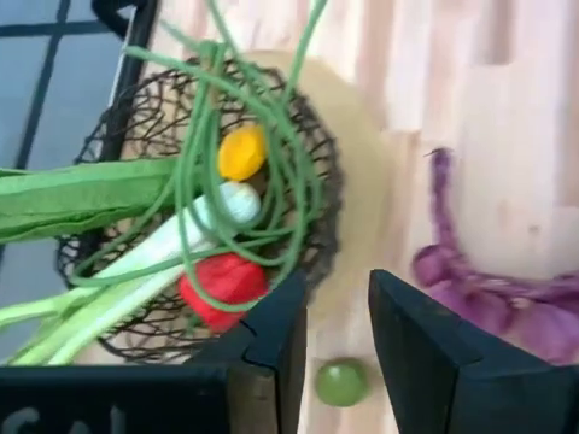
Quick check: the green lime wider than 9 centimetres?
no
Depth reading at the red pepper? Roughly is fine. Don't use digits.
thirty-eight centimetres
